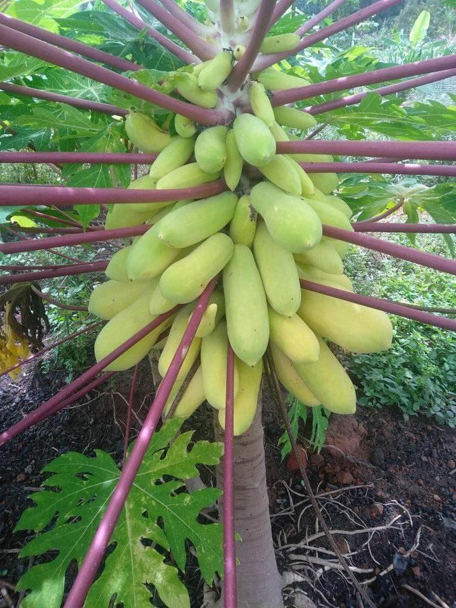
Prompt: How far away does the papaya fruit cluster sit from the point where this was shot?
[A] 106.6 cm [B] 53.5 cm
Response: [A] 106.6 cm

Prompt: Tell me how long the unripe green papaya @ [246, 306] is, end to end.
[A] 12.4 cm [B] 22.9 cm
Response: [B] 22.9 cm

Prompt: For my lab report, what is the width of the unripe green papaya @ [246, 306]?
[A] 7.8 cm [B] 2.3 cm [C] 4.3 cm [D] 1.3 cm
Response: [A] 7.8 cm

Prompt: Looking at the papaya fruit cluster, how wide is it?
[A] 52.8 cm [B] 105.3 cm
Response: [A] 52.8 cm

